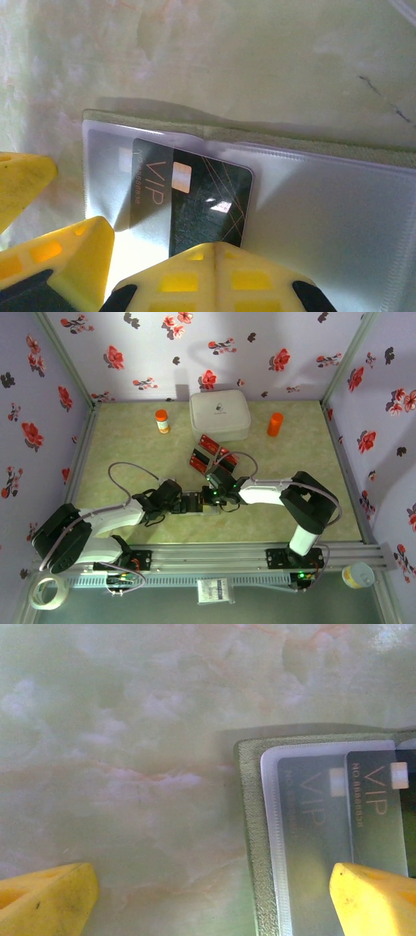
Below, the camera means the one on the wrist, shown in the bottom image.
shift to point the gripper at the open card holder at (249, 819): right 1.4 centimetres / up 1.3 centimetres
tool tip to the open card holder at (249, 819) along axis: 0.8 centimetres
